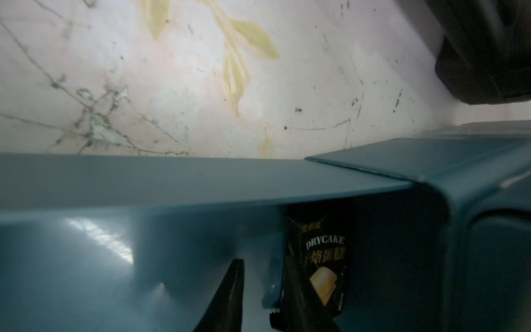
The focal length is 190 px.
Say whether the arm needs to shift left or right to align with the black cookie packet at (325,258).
right
